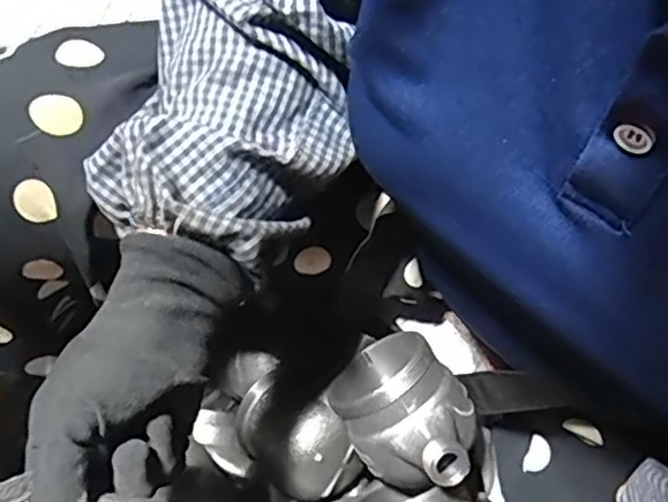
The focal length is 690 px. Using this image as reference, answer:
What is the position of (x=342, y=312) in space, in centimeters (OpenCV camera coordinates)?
(0.6, 4.4, 49.2)

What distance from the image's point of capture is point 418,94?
26.5cm

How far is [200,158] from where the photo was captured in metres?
0.341

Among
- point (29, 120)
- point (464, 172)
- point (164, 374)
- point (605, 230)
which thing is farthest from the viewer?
point (29, 120)

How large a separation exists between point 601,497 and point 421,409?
0.125 m

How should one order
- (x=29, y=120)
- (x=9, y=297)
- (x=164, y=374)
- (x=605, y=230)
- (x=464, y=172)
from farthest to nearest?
(x=9, y=297) → (x=29, y=120) → (x=164, y=374) → (x=464, y=172) → (x=605, y=230)

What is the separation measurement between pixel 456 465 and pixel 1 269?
0.293 metres

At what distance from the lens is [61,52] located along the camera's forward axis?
1.293 ft

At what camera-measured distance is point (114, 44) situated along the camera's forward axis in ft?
1.322

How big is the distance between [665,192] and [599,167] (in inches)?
0.83

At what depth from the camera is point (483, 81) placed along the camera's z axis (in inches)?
9.65

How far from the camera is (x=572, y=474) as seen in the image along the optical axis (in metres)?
0.452

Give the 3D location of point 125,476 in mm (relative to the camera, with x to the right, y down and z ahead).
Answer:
(-100, 107, 332)

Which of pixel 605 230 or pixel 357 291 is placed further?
pixel 357 291

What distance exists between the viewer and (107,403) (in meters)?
0.316

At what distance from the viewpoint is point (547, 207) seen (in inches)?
9.78

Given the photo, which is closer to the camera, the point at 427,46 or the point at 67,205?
the point at 427,46

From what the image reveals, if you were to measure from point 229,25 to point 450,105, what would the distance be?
152 mm

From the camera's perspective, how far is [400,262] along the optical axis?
451mm

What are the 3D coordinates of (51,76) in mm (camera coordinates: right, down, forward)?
(-159, -98, 387)

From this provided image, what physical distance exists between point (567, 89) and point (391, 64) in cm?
7.3

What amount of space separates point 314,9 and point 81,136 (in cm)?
14.5

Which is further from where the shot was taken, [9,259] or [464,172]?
[9,259]
